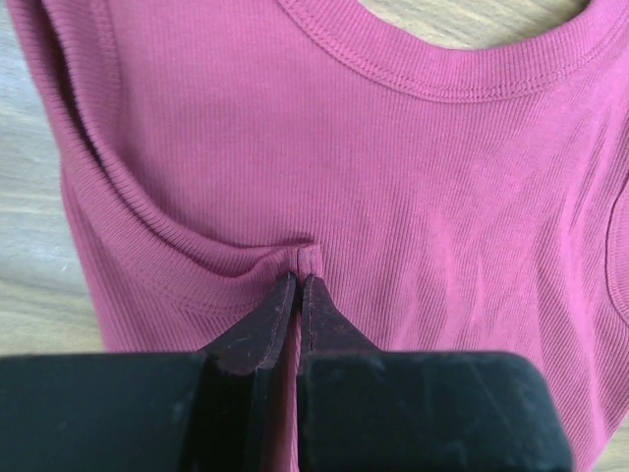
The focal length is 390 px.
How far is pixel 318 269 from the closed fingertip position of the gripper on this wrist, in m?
0.009

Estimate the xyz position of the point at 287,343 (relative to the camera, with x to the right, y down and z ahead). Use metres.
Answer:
(-0.007, 0.023, 0.086)

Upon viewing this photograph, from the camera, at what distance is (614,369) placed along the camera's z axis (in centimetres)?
22.2

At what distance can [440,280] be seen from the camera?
17.1 cm

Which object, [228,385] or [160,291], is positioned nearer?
[228,385]

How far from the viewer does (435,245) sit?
165 mm

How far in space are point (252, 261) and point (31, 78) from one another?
88 millimetres

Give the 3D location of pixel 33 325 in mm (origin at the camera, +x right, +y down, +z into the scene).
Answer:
(-100, 30, 134)

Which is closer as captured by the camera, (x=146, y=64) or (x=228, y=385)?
(x=228, y=385)

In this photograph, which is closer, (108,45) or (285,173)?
(108,45)

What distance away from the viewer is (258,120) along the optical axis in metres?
0.134

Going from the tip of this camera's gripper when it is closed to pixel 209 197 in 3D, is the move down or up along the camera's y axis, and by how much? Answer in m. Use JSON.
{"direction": "up", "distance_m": 0.032}

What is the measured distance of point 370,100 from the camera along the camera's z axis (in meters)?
0.143

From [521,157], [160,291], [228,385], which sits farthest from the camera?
[521,157]

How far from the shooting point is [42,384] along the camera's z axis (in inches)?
1.28

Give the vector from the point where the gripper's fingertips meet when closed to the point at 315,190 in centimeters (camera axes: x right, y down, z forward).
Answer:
(0.5, -3.6, -0.3)

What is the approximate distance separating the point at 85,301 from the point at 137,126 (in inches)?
2.55

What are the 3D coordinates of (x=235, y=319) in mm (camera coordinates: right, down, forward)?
(-31, 30, 148)

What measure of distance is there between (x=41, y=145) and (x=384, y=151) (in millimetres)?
117

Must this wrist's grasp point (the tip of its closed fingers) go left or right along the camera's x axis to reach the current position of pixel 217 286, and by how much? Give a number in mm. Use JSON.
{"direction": "left", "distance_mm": 31}

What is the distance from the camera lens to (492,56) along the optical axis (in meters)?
0.147

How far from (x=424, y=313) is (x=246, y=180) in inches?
3.86

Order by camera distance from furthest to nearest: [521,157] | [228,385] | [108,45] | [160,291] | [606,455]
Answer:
[606,455], [521,157], [160,291], [108,45], [228,385]

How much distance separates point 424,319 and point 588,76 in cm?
12.2

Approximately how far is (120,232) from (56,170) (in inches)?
1.08

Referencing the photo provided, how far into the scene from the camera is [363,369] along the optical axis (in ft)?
0.108

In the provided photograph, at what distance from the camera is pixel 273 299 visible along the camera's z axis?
114 mm
